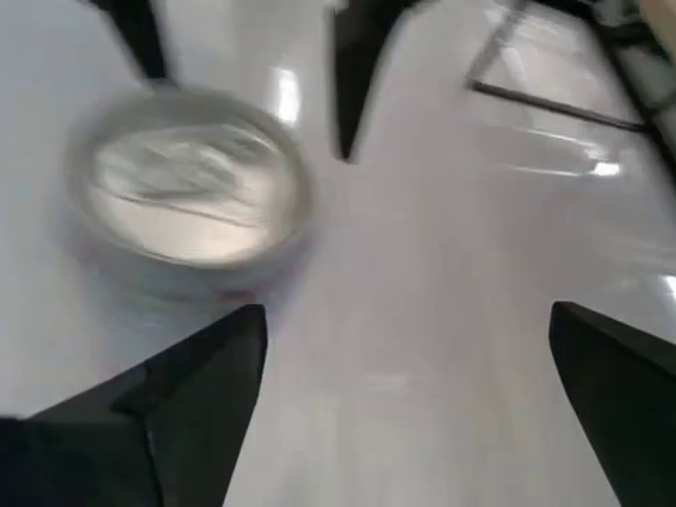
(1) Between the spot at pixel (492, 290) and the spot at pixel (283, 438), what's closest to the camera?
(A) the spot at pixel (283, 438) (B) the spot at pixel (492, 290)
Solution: (A) the spot at pixel (283, 438)
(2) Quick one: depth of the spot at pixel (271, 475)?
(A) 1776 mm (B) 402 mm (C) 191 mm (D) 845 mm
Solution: (C) 191 mm
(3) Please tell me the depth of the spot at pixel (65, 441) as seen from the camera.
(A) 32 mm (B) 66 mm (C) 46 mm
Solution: (C) 46 mm
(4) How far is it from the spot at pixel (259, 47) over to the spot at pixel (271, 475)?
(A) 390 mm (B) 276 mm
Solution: (B) 276 mm
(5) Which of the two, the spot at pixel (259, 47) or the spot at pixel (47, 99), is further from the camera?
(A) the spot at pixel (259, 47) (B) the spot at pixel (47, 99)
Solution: (A) the spot at pixel (259, 47)
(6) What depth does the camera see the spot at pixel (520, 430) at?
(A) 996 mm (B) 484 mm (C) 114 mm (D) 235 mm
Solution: (D) 235 mm
